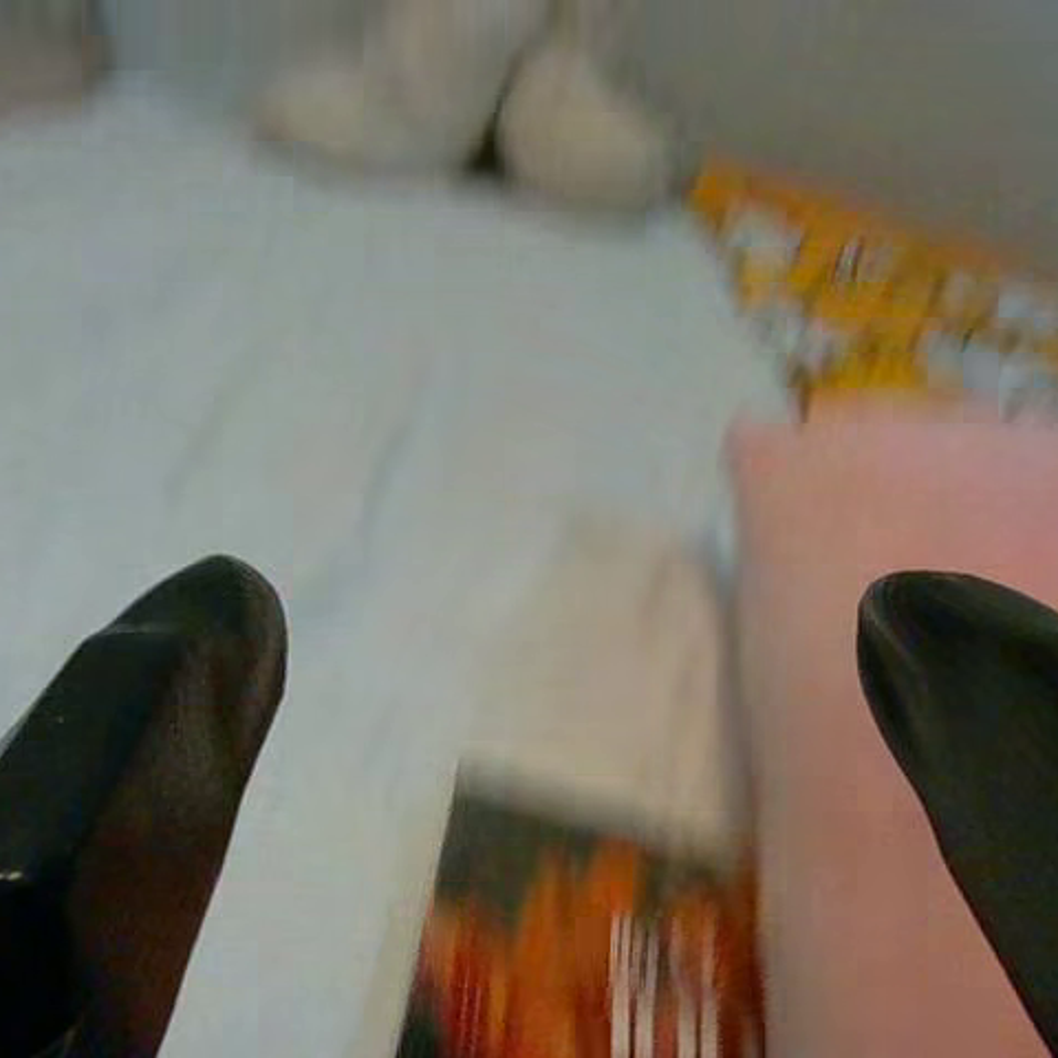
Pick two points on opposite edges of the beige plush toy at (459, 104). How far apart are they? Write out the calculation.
Actual size ≈ 40.7 cm
Endpoints: (261, 104), (638, 104)
Apparent size = 638 - 261 = 377 px
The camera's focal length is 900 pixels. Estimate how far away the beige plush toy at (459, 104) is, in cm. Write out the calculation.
Depth = focal length * actual size / apparent size = 900 * 40.7 / 377 = 97.2 cm
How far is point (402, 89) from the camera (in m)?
0.938
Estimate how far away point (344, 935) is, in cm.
25.9
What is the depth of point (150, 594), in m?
0.090
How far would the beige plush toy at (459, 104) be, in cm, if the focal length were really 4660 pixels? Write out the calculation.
Depth = focal length * actual size / apparent size = 4660 * 40.7 / 377 = 503.1 cm
